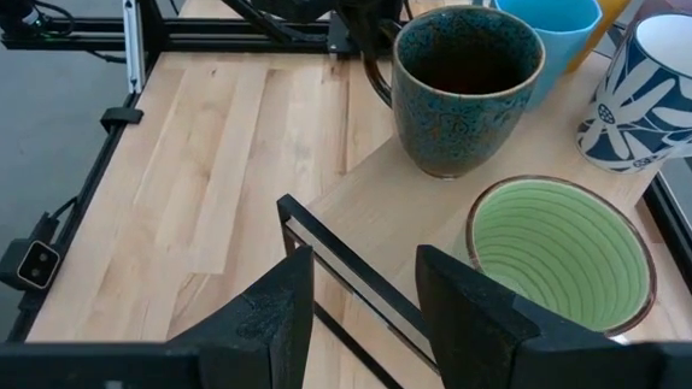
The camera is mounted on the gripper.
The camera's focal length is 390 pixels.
By my estimate, the patterned mug located at (661, 92) is 27.9cm from the camera.
Looking through the camera, the green mug located at (558, 253) is about 23.1cm away.
Looking through the camera, the dark mug located at (465, 84) is about 32.8cm away.
The picture puts pixel (330, 254) at a depth of 28.0cm.
Of pixel (424, 187) and pixel (393, 342), the more remote from the camera is pixel (393, 342).
